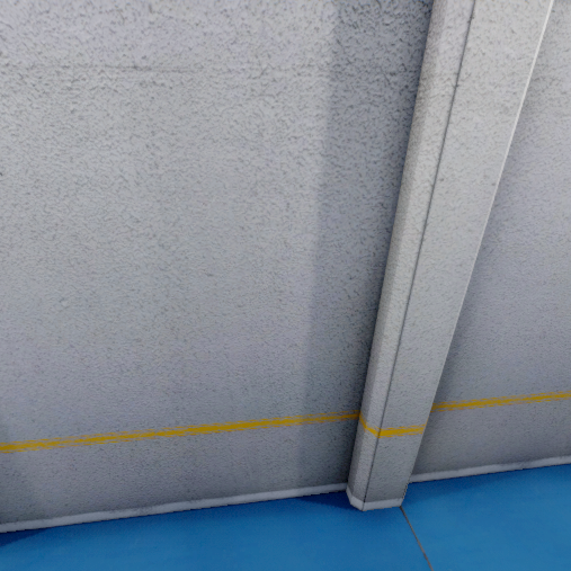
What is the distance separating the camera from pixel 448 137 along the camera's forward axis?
2.08 metres

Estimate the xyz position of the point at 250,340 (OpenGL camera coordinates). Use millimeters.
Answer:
(-265, -418, -2646)

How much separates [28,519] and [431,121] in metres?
4.40

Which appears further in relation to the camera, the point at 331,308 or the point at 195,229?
the point at 331,308

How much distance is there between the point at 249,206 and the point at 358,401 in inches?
75.4

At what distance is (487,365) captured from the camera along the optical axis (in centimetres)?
319

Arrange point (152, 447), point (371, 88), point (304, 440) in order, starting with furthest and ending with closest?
point (304, 440) → point (152, 447) → point (371, 88)

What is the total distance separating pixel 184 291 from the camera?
7.86 ft

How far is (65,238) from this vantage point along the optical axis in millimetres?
2123

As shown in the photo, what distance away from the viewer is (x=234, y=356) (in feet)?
8.78

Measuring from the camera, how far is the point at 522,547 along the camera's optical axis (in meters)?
3.16

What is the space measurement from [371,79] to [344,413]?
8.16 ft

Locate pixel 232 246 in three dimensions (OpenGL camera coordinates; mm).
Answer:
(-347, 245, -2334)

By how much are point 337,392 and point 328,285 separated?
1.01m

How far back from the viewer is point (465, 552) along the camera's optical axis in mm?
3090

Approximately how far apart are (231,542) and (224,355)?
1.81 metres

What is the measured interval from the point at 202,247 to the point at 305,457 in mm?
2217

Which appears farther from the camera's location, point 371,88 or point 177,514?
point 177,514

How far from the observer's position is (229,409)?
9.43 ft

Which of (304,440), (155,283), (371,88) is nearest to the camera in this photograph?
(371,88)

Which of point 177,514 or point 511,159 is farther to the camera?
point 177,514

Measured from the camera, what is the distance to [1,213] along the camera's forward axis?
2.01 metres

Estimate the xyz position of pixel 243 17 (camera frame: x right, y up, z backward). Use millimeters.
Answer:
(-213, 1319, -1886)
